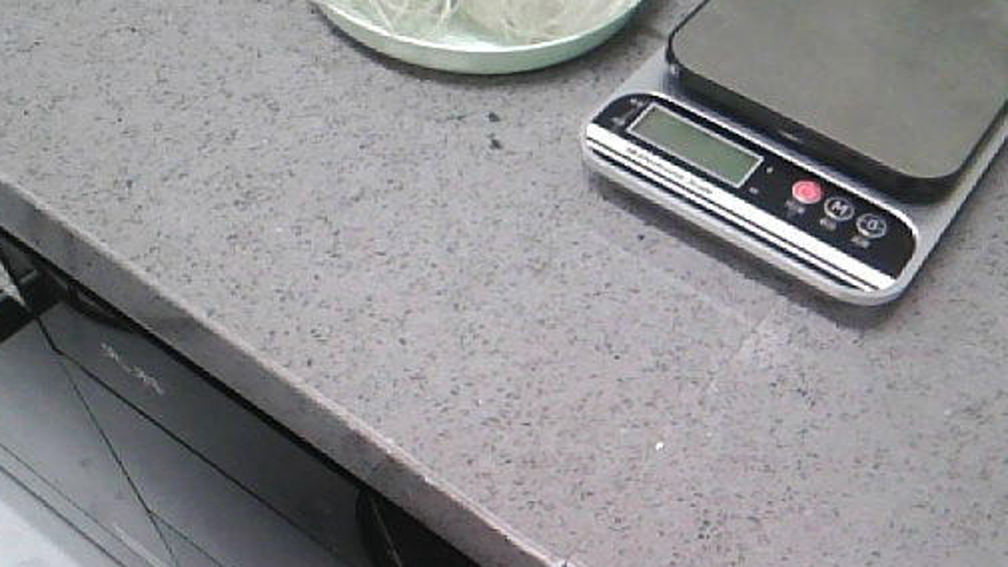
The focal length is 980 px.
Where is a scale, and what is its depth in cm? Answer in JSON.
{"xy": [831, 104], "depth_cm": 41.0}
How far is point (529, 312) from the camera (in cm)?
38.3
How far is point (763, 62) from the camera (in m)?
0.421
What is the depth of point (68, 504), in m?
1.052
